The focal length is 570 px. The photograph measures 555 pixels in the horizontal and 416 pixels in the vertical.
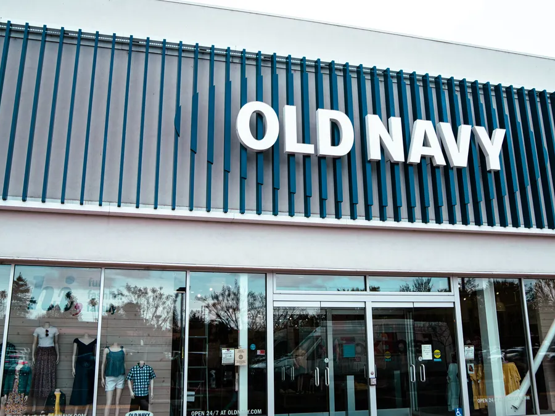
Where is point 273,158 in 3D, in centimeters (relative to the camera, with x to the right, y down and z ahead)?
(-8, -93, 1077)

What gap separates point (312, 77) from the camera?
11.8 m

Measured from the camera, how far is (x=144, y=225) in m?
10.1

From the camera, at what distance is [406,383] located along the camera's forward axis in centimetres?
1108

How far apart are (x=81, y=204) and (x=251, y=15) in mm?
5200

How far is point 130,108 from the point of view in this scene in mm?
10502

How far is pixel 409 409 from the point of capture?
432 inches

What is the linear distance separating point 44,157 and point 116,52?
246 centimetres

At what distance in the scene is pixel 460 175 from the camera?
1190 cm

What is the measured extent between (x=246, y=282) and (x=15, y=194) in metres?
4.36

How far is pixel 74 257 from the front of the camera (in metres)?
9.69

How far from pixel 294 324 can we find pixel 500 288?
4614 mm

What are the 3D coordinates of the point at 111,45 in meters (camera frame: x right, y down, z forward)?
(-3.11, -3.04, 10.64)

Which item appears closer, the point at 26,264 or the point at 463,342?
the point at 26,264

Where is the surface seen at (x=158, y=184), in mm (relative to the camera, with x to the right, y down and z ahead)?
(-2127, -418, 10110)

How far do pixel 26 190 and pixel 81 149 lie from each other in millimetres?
1200

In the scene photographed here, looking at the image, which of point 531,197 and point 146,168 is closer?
point 146,168

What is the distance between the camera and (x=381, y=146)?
38.1ft

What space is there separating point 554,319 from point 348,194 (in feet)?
17.6

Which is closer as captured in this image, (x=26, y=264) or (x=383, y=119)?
(x=26, y=264)

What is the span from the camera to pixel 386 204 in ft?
36.6
